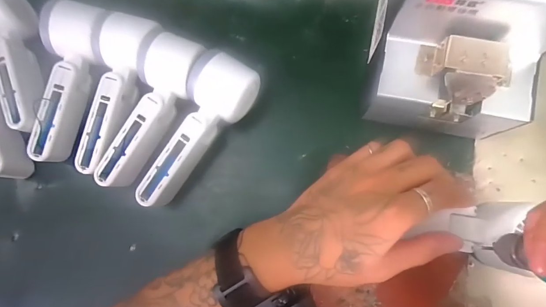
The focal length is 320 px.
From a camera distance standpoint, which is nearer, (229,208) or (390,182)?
(390,182)

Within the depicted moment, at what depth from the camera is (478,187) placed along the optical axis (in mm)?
315

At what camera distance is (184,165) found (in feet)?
1.033

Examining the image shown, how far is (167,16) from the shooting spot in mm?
347

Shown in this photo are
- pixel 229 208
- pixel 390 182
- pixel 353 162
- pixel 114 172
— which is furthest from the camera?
pixel 229 208

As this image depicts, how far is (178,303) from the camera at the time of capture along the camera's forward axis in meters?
0.249

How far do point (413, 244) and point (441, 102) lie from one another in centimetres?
11.8

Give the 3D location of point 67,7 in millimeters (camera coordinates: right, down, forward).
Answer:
(-204, -145, 328)

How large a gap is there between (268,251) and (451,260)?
15.9cm

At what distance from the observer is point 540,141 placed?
1.038 ft

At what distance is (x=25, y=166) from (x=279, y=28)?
30.2 cm

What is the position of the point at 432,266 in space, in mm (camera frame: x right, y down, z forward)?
(137, 97, 270)

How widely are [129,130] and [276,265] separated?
0.193 meters

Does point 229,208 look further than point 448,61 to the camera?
Yes

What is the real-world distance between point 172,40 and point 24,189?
0.225 metres

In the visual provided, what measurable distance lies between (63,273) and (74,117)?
171 mm

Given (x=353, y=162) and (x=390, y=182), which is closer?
(x=390, y=182)

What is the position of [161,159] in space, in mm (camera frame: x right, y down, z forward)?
(-106, 6, 308)

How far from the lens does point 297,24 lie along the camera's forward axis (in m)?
0.355

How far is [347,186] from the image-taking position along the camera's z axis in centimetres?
24.1

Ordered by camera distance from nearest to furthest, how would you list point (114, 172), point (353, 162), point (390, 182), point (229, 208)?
point (390, 182) < point (353, 162) < point (114, 172) < point (229, 208)

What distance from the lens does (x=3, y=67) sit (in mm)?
328

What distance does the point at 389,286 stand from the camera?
272 millimetres
